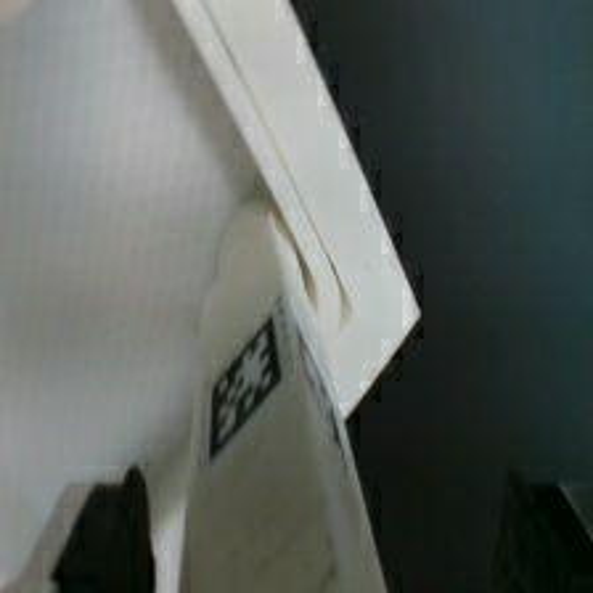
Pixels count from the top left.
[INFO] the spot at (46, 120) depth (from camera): 157 millimeters
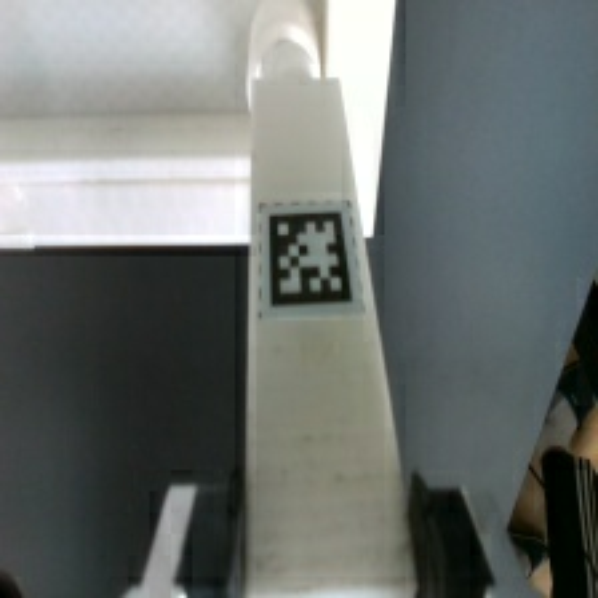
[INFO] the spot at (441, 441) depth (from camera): 333 millimeters
